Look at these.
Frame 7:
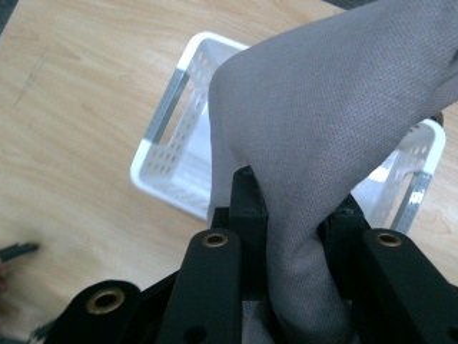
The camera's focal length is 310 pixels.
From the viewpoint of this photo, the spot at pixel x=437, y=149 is 26.6 cm away.
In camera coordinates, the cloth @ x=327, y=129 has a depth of 7.0 cm.
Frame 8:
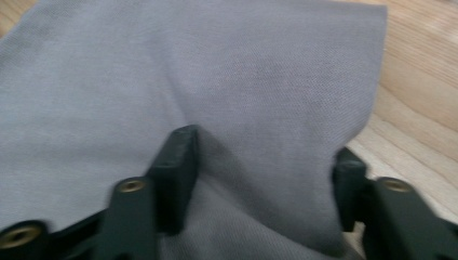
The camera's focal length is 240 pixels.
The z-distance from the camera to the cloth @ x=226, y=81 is 9.8 cm.
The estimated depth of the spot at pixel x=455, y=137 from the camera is 10.0 cm.
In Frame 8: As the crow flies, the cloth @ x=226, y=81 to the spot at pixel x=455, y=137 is 10.1 cm.
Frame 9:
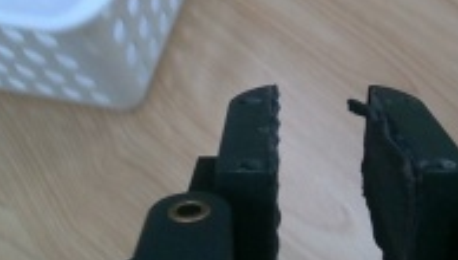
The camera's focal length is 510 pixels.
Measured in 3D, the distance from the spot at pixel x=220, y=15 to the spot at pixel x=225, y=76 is 3.7 cm.
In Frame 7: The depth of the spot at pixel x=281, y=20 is 38.3 cm.
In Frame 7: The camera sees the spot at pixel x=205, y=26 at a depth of 40.2 cm.
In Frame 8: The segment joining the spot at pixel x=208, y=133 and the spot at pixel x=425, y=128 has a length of 9.6 cm.
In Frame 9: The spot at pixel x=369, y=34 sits 23.0 cm from the camera.
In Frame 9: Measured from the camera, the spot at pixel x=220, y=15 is 25.2 cm away.
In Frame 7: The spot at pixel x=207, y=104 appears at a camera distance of 39.3 cm.
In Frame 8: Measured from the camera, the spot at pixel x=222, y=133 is 9.3 cm away.
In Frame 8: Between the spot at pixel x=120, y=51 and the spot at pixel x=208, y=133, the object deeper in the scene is the spot at pixel x=120, y=51.
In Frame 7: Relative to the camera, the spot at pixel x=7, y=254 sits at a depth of 39.4 cm.
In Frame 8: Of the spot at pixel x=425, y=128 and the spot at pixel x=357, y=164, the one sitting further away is the spot at pixel x=425, y=128.
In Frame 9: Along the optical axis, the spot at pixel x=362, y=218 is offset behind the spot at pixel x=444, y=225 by 11.7 cm.
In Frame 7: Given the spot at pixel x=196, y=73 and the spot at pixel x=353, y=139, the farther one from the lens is the spot at pixel x=196, y=73.
